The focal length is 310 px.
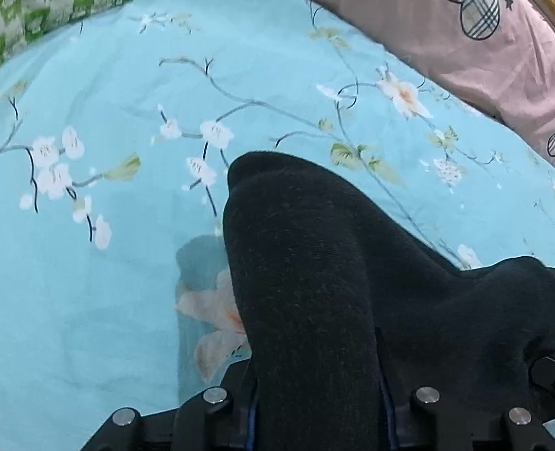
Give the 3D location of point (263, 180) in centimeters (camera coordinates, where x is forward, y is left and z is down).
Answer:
(12.8, 0.6, -1.9)

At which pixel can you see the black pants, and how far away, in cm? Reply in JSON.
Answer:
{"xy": [318, 280], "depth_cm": 9.6}

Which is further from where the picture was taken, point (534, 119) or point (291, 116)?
point (534, 119)

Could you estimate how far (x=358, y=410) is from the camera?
0.233ft

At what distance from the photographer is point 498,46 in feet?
1.542

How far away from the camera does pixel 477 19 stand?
1.419ft

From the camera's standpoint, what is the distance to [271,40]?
36.3 cm

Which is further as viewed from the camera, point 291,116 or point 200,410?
point 291,116

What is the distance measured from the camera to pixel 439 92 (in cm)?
50.5

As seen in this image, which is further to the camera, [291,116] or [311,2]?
[311,2]

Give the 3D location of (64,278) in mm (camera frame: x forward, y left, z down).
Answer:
(128, 108, 23)

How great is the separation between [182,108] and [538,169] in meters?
0.793

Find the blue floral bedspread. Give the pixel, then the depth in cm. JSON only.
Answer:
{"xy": [74, 270], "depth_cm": 13.3}

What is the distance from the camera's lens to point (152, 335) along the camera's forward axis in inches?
5.18

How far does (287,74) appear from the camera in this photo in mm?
327

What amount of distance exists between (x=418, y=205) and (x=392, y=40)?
0.392m

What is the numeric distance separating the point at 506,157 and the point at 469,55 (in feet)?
0.757

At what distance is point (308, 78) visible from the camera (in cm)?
34.3

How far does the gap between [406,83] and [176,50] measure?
0.369 m
